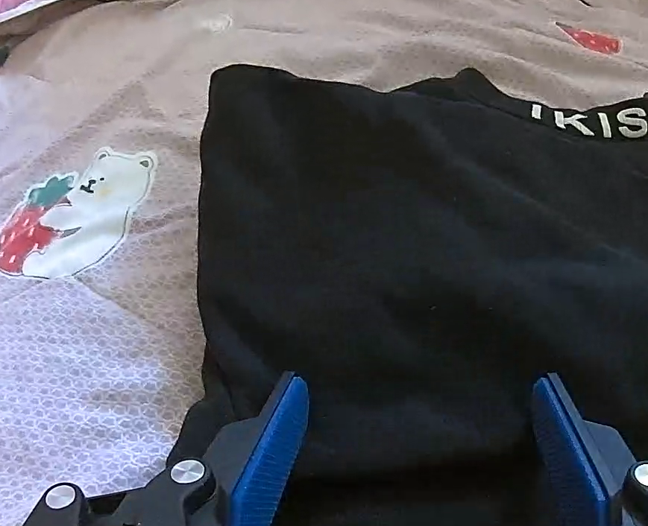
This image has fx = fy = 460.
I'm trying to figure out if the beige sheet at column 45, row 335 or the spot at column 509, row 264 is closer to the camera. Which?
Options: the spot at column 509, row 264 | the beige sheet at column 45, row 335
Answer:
the spot at column 509, row 264
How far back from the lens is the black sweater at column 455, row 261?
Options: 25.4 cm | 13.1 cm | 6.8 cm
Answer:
13.1 cm
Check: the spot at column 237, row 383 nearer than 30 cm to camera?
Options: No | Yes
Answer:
Yes
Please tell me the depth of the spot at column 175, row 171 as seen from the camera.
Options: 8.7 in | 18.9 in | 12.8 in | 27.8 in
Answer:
8.7 in
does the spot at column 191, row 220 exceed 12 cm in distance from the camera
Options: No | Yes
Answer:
Yes
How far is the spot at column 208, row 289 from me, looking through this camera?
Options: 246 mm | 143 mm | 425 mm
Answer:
143 mm
